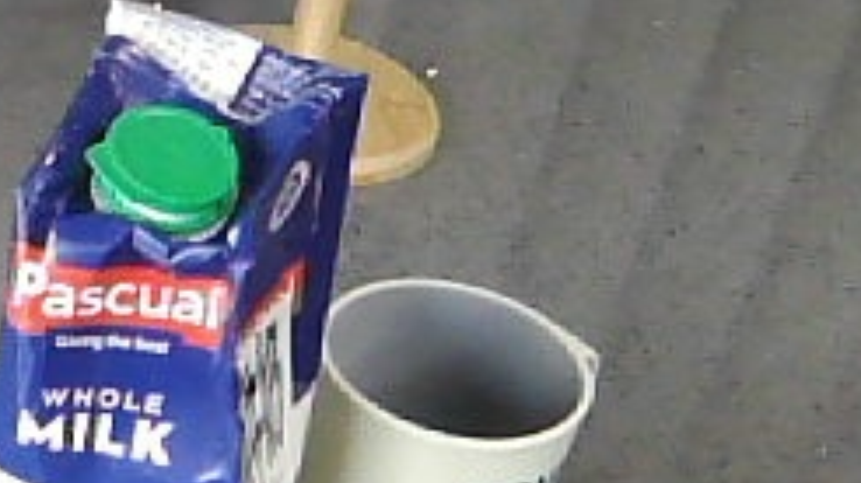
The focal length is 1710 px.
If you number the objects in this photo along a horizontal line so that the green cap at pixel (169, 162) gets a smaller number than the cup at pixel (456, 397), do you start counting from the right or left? left
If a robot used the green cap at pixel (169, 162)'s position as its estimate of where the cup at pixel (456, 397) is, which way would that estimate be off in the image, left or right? left
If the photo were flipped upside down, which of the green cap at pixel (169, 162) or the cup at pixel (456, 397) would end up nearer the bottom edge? the green cap
